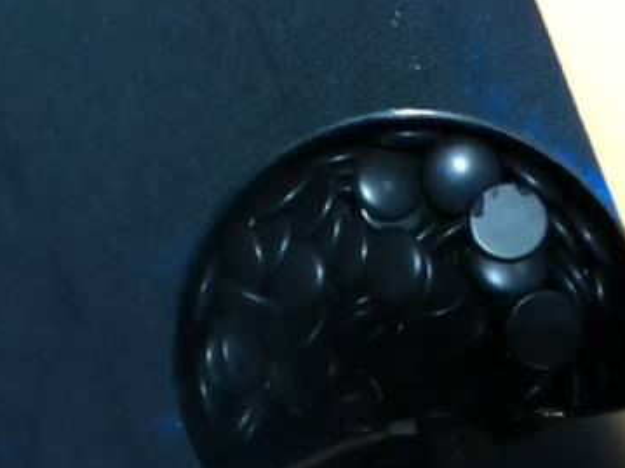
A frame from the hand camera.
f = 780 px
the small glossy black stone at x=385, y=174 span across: 1.8cm.
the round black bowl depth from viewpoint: 21.9cm.
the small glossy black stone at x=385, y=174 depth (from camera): 21.7cm.
